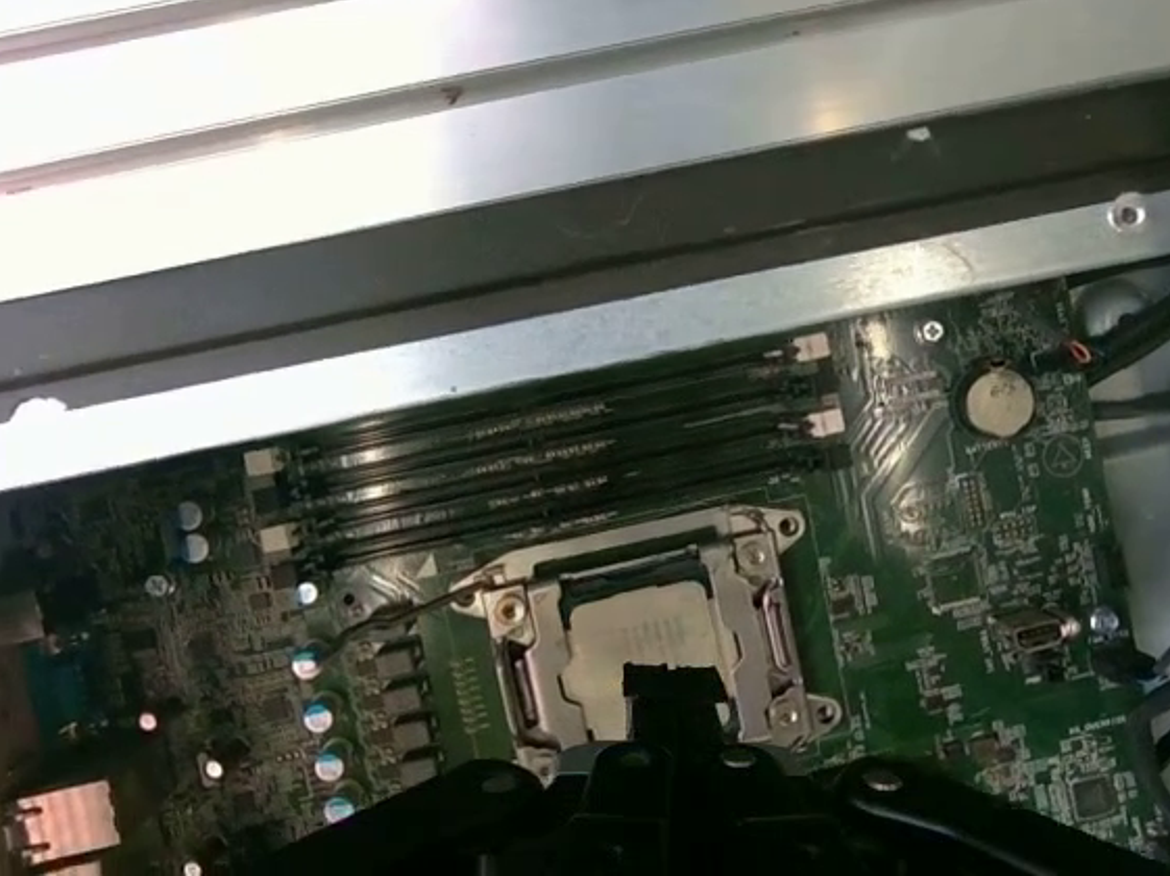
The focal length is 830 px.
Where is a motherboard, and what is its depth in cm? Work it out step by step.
Pixel: (847, 516)
Opposite edges: (24, 756), (1120, 563)
Size in the image = sqrt((1120 - 24)^2 + (756 - 563)^2) = 1113 px
True size ≈ 30.9 cm
Distance = focal length * true size / size in the image = 830 * 30.9 / 1113 = 23.0 cm
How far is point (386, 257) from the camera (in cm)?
8.3
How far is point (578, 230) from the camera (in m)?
0.084
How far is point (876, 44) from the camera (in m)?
0.263
